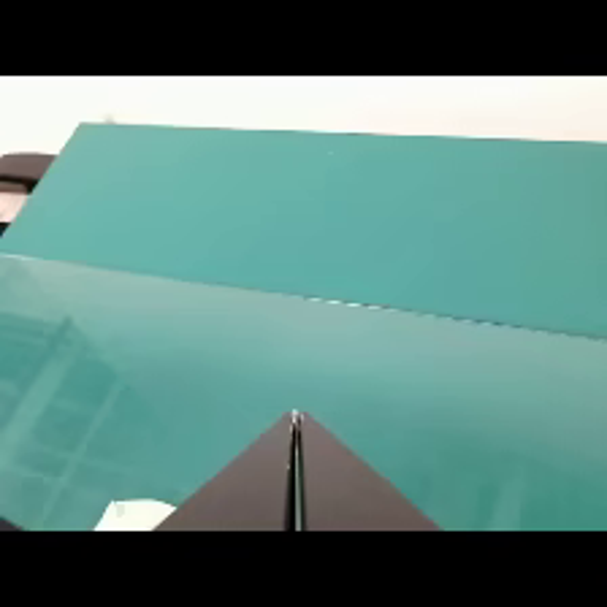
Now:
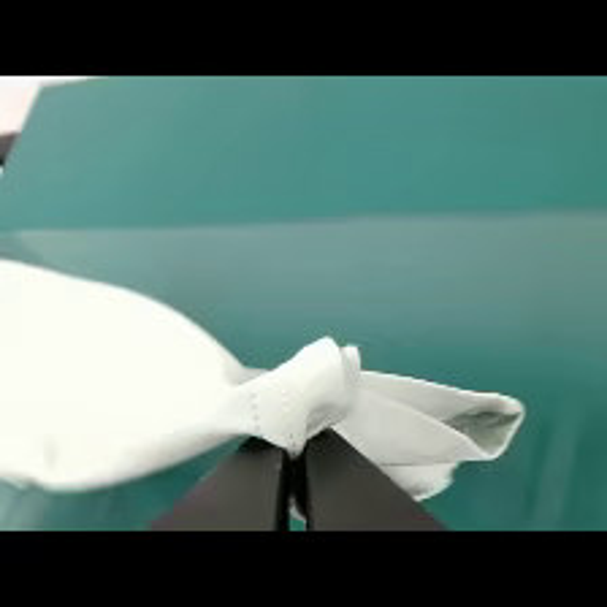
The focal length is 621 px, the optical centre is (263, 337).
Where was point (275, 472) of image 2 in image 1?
on the gripper
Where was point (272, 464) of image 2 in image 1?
on the gripper
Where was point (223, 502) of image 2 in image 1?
on the gripper
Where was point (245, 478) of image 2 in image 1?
on the gripper
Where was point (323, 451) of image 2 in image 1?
on the gripper
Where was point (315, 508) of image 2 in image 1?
on the gripper
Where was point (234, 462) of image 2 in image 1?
on the gripper
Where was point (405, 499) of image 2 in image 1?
on the gripper
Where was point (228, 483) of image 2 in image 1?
on the gripper
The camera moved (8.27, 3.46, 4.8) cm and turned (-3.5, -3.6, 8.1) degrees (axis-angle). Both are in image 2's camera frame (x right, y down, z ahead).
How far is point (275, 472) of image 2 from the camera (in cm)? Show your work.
Match in image 1: it moves with the camera, so can't triangulate
Depth by eye ≈ 12.7 cm
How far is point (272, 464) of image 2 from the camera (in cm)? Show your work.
Match in image 1: it moves with the camera, so can't triangulate
Depth by eye ≈ 13.1 cm
